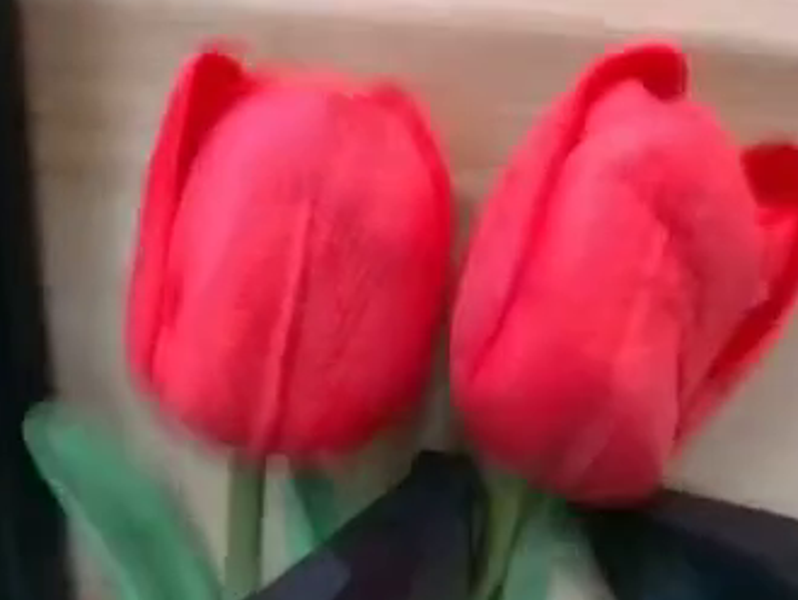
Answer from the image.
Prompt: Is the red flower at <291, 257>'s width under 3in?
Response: yes

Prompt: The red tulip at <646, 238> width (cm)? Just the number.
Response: 4.0

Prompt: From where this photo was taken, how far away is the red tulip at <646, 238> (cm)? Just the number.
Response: 7.5

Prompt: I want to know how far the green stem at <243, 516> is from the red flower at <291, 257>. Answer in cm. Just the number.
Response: 4.8

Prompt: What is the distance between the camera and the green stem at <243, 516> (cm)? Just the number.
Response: 11.2

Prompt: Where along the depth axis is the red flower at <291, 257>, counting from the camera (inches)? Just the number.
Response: 3.2

